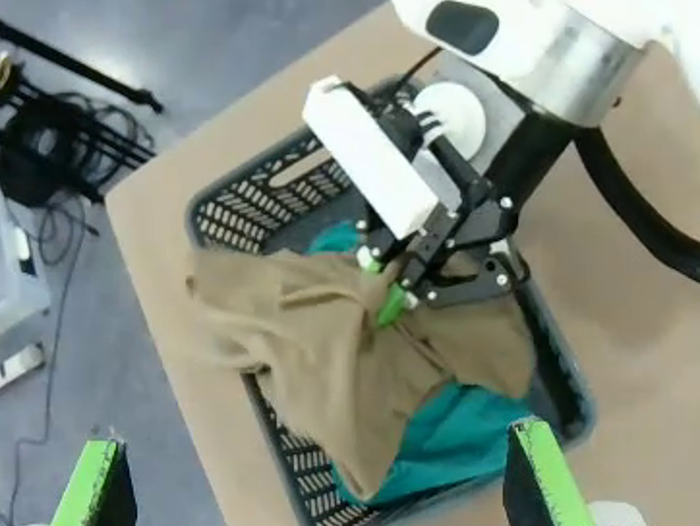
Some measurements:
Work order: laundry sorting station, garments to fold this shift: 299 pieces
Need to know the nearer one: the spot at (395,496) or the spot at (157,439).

spot at (395,496)

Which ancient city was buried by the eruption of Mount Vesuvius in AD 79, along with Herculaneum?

Pompeii

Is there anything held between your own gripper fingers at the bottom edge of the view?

No, my fingers are open and don't appear to be holding anything.

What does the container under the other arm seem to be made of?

Plastic

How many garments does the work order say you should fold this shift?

299 pieces

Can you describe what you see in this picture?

A robot arm with a green-tipped gripper is handling brown cloth over a grey basket that also has teal cloth in it, seen from above between my own green-tipped fingers.

